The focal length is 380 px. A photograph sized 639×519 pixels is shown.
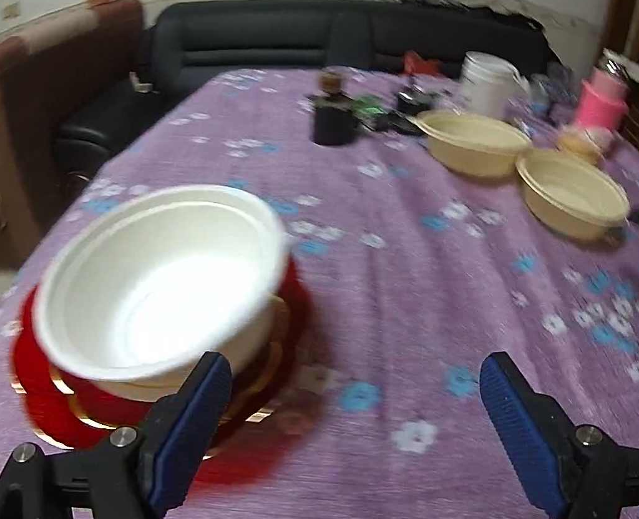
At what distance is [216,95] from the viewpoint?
1.987 feet

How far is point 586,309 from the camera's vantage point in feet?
0.904

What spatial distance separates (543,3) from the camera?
1.294 m

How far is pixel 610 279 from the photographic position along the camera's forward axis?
303mm

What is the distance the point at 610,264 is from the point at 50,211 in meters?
1.610

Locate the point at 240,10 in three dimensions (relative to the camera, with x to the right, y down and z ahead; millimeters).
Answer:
(-352, -1022, 1328)

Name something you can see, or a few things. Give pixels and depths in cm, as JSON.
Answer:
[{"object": "red plates", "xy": [47, 395], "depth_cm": 17.2}]

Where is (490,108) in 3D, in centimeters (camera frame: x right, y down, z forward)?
(26.9, -24.4, 53.7)

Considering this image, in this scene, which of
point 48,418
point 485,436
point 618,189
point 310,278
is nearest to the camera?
point 48,418

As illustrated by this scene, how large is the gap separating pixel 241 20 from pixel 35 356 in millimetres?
1544

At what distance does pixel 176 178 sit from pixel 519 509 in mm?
433

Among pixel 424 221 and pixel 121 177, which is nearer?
pixel 424 221

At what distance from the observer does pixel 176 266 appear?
0.248 m

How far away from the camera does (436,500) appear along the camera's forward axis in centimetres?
17.3

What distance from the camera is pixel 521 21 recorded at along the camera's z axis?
4.238 feet

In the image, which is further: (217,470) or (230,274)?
(230,274)

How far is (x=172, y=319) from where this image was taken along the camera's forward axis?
0.222 m

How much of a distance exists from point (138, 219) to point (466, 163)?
13.41 inches
